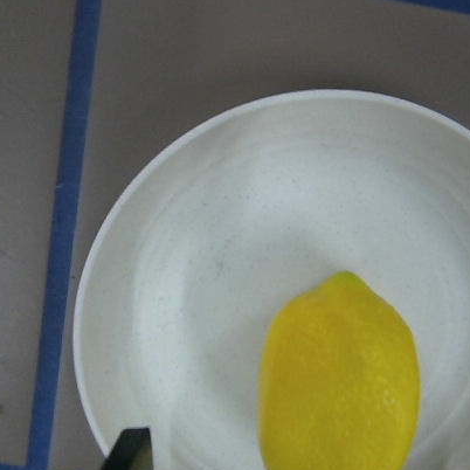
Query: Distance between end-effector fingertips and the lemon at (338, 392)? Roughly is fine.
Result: 1 in
